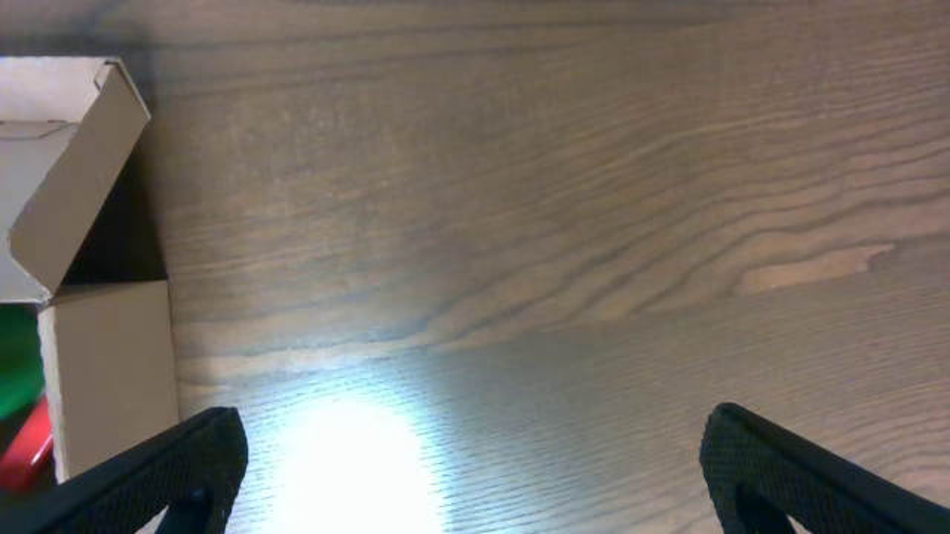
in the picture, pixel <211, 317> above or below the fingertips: above
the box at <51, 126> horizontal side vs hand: left
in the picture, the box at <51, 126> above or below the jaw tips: above
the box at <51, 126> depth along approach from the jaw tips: 23.8 centimeters
